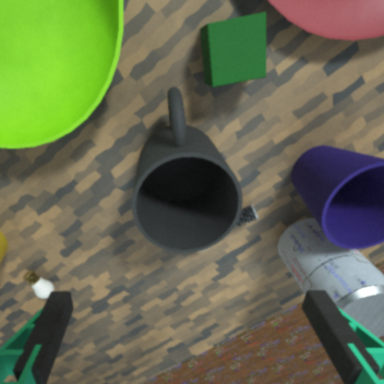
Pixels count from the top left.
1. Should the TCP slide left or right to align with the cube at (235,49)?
right
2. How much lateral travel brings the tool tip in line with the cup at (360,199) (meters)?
right 0.177 meters
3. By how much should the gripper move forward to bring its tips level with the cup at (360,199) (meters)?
0.165 meters
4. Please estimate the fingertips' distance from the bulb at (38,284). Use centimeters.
28.5 centimeters
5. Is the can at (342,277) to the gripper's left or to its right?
right
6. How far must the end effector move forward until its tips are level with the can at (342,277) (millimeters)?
106 millimeters
